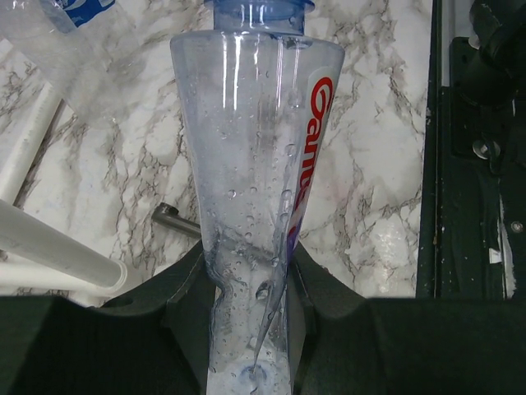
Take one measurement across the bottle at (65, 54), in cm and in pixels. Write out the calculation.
Physical size ≈ 6.5 cm
Endpoints: (43, 75), (84, 37)
Apparent size = √((84 - 43)² + (75 - 37)²) = 56 px
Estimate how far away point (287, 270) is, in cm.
10.0
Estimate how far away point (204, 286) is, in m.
0.097
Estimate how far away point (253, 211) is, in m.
0.099
